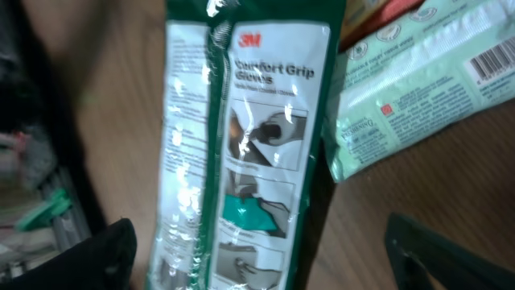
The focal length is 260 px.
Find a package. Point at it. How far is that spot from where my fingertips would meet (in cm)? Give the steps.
Where the fingertips would meet: at (254, 239), depth ≈ 9.5 cm
Package: at (426, 72), depth ≈ 14.2 cm
Ahead = object depth − fingertip depth = 14.2 − 9.5 = 4.7 cm
Right of the fingertips ≈ 9.4 cm
Down from the fingertips ≈ -7.4 cm
Distance = √(ahead² + right² + down²) = √(4.7² + 9.4² + (-7.4)²) = 12.9 cm
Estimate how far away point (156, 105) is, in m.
0.261
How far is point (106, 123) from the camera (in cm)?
29.3
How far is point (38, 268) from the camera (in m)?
0.062
